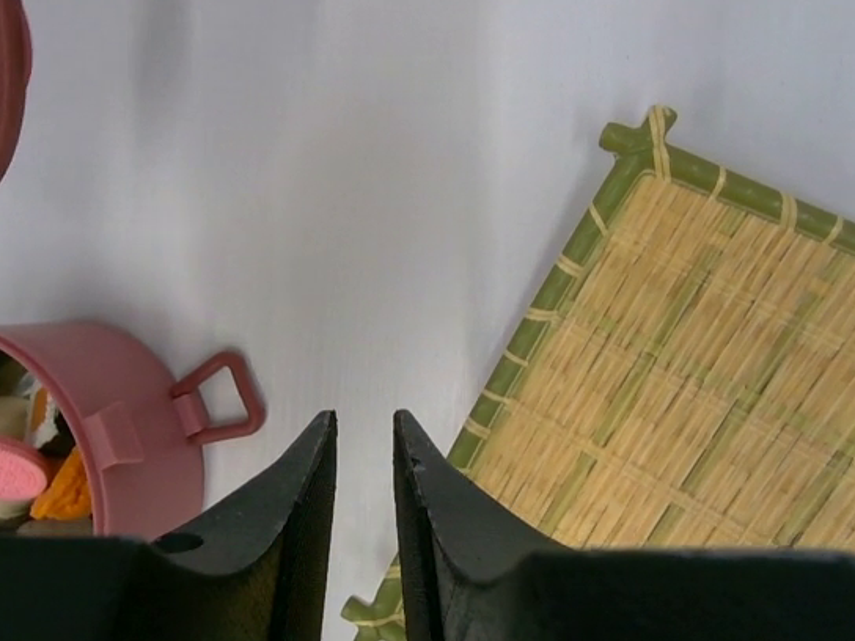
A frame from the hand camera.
<question>Planning a pinch grasp on the looped handle @ (x=200, y=429): how wide is it? In centimeters, please. Round it. Tell me briefly.</question>
<answer>The real width of the looped handle @ (x=200, y=429) is roughly 4 centimeters.</answer>
<question>Report the depth value at the pink disc. In centimeters, please. Round it. Tell me briefly.</question>
<answer>The pink disc is at a depth of 26 centimeters.</answer>
<question>Tell me how far it is between the pink disc @ (x=2, y=468) and the looped handle @ (x=200, y=429). In centimeters, please. Round it. Tell me briefly.</question>
<answer>The 3D distance between the pink disc @ (x=2, y=468) and the looped handle @ (x=200, y=429) comes to 8 centimeters.</answer>
<question>depth from camera for the looped handle @ (x=200, y=429)
In centimeters, please. Round it. Tell me briefly.</question>
<answer>The looped handle @ (x=200, y=429) appears at a camera distance of 28 centimeters.</answer>
